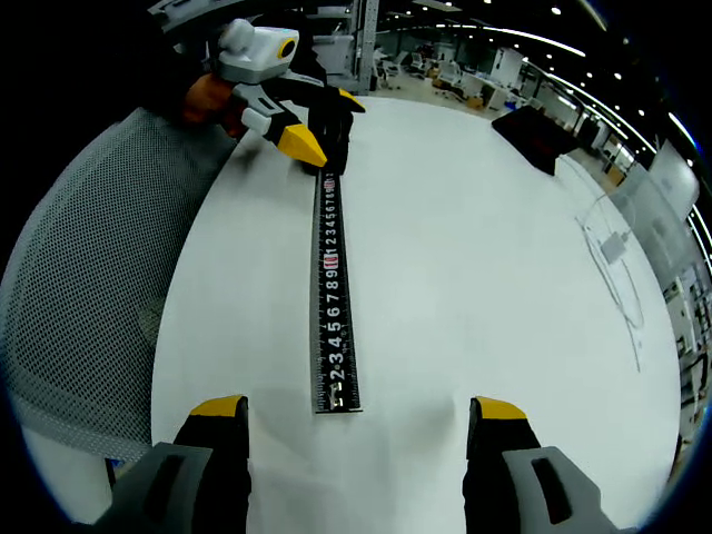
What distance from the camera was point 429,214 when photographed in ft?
0.706

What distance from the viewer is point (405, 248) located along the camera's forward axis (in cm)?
19.0

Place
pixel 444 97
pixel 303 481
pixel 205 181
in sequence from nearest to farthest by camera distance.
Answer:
pixel 303 481, pixel 205 181, pixel 444 97

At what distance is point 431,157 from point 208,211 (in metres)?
0.281

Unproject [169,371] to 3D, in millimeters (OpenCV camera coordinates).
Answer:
(-136, 64, 121)

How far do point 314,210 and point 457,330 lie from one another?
15.6 centimetres

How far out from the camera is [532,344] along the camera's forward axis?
0.509 ft

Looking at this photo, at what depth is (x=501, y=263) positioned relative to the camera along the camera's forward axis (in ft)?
0.637

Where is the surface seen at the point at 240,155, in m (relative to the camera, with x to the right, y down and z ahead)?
(-0.159, -0.172, 0.255)

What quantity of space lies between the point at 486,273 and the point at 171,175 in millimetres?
361

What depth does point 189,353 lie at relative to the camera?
0.428ft

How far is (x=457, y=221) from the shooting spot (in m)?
0.215

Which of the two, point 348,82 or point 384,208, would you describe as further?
point 348,82

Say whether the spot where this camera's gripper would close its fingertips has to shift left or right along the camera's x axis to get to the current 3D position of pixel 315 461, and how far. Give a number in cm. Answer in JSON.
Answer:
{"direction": "left", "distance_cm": 2.9}

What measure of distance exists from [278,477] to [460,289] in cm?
18.6

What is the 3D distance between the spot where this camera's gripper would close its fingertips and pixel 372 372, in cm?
1.6

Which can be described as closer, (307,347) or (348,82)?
(307,347)

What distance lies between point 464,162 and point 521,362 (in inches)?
10.78

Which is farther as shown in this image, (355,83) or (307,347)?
(355,83)

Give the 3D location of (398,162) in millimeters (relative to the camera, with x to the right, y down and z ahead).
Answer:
(49, -147, 259)

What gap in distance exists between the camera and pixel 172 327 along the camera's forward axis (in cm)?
13.7

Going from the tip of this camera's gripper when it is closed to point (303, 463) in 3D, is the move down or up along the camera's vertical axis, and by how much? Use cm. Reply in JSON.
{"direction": "down", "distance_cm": 4.4}

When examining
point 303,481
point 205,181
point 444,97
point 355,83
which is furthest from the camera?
point 444,97

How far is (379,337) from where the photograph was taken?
0.497ft

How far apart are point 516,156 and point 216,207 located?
1.708 ft

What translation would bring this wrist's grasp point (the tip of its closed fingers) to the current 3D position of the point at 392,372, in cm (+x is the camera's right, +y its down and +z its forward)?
(1.7, -0.6, 1.5)

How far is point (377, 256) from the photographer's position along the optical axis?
18.4 cm
